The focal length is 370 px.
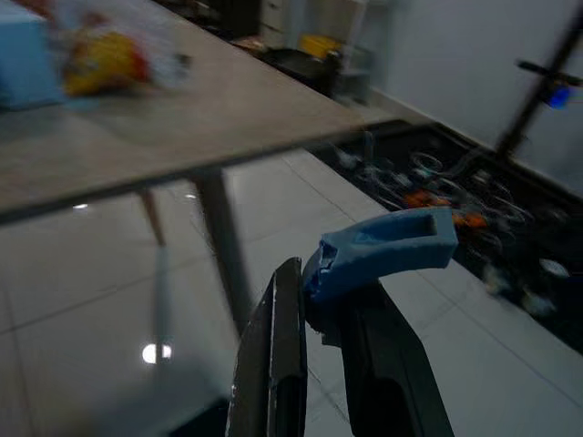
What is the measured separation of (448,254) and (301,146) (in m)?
0.281

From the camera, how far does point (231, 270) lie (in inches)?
20.59

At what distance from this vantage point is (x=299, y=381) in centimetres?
6.7

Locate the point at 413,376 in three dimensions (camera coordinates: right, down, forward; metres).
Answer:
(0.023, 0.030, 0.069)

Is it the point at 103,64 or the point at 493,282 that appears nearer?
the point at 103,64

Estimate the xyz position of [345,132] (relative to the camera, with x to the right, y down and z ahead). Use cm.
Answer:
(5.4, -8.1, 37.4)

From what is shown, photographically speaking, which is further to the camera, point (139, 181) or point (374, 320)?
point (139, 181)

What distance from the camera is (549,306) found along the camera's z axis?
112.9cm

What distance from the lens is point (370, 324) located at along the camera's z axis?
0.079 meters

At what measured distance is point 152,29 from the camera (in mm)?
373

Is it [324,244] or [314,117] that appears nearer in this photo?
[324,244]

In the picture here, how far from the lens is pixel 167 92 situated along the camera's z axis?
0.383 metres

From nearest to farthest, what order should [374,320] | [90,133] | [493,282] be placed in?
[374,320], [90,133], [493,282]

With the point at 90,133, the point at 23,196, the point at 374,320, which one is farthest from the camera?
the point at 90,133

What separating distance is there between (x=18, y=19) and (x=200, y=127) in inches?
6.37

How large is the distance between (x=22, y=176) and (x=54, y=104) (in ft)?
0.398

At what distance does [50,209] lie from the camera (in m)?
0.246

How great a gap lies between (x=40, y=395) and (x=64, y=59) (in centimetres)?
76.9

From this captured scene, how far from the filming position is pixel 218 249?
19.40 inches

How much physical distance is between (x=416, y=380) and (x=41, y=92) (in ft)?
1.272

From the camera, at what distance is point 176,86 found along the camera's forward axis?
39.8 centimetres

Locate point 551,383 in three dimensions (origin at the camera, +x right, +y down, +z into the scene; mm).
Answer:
(656, 431, 945)

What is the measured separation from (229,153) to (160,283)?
2.743 feet
